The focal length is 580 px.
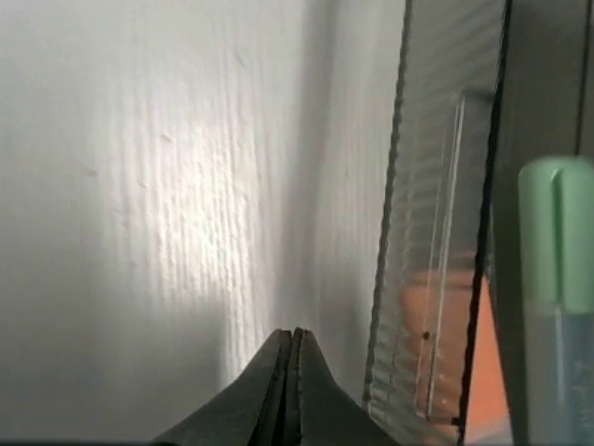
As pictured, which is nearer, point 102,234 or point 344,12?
point 102,234

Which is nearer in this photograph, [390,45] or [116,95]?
[116,95]

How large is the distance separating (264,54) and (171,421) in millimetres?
137

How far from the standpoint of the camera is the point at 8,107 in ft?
0.637

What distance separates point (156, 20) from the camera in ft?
0.691

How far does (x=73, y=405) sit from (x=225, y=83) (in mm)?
124

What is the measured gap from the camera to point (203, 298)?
20.8 cm

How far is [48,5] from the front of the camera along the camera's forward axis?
0.658 ft

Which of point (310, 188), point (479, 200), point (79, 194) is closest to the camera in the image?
point (479, 200)

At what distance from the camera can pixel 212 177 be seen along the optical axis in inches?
8.34

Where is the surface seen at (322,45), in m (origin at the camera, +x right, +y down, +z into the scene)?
(0.010, -0.067, 0.228)

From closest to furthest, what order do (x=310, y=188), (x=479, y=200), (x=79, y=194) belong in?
(x=479, y=200) < (x=79, y=194) < (x=310, y=188)

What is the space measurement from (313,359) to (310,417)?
1.24 inches

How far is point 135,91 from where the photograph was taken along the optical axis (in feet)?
0.678

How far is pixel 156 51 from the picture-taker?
0.210m

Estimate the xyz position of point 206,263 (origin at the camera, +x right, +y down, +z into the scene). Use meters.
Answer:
(-0.032, 0.015, 0.209)

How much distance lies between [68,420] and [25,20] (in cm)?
13.3

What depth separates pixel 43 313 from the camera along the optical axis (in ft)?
0.630

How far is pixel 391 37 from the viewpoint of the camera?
23.7 cm

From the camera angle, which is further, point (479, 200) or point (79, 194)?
point (79, 194)

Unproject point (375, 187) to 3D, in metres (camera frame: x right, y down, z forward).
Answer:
(0.031, -0.014, 0.230)

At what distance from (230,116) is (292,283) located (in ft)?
0.214

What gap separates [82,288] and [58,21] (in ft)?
0.291
